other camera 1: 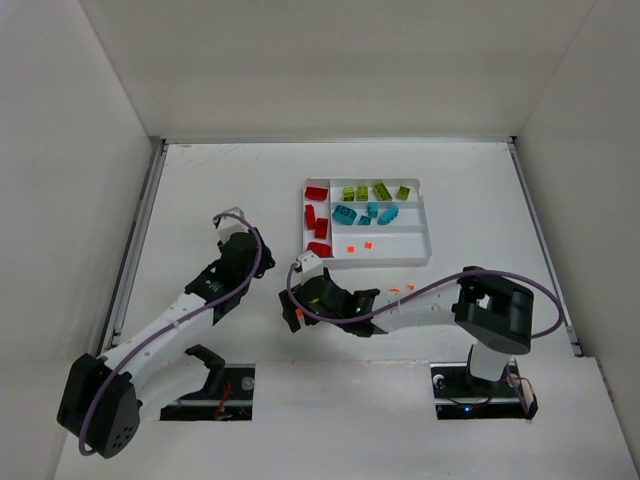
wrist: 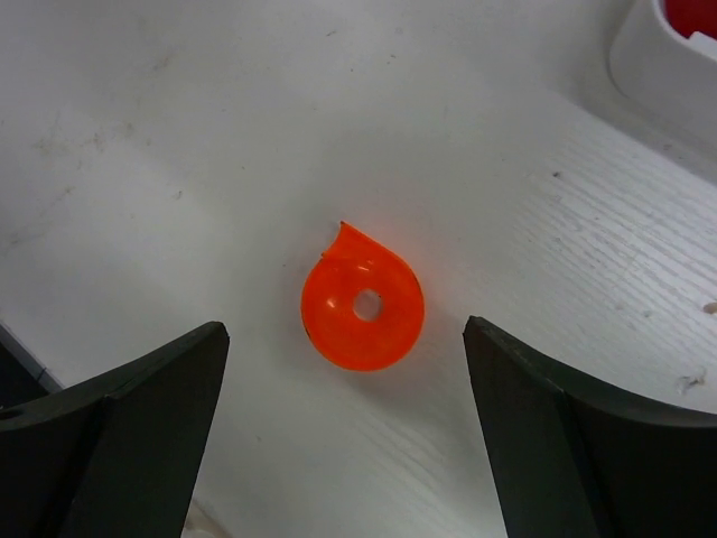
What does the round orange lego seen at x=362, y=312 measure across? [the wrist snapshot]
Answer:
4.7 cm
